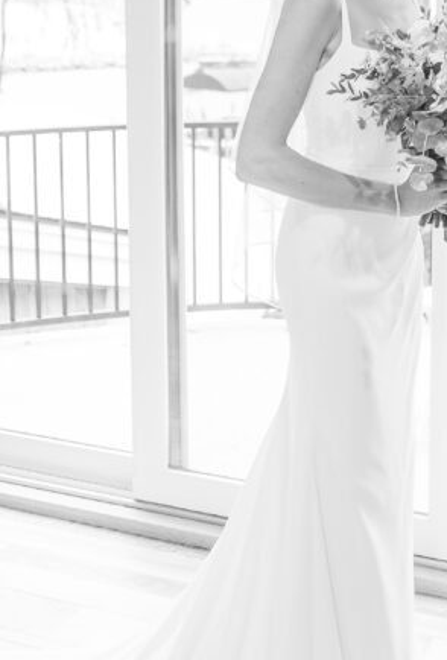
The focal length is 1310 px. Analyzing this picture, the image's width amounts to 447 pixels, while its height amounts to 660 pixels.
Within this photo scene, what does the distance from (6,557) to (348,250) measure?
154cm

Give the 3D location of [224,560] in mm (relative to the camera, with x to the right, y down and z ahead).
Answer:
(0, 432, 2520)

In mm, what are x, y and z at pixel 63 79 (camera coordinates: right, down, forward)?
(-446, -696, 3588)

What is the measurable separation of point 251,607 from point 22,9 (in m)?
1.89

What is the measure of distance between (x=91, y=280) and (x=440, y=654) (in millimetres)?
1405

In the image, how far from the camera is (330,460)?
2432 millimetres

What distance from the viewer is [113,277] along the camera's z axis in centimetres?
370

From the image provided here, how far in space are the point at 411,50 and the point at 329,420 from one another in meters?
0.69

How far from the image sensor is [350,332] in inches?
94.6

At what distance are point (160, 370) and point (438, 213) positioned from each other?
1.43 metres

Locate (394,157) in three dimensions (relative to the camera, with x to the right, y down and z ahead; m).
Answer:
(0.32, -0.32, 2.44)

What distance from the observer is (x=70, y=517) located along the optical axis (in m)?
3.72

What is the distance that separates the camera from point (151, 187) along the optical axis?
3.48m

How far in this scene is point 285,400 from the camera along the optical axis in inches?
98.1

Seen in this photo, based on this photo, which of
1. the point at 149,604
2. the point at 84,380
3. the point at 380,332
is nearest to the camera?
the point at 380,332

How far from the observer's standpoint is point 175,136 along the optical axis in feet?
11.3

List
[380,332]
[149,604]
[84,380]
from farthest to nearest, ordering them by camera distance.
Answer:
1. [84,380]
2. [149,604]
3. [380,332]

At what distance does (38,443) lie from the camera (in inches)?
154

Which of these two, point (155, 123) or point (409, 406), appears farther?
point (155, 123)

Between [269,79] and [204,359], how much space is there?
1399 mm

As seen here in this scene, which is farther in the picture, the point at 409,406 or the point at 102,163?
the point at 102,163

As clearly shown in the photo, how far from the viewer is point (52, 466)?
3899 millimetres

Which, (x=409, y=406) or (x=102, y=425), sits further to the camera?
(x=102, y=425)
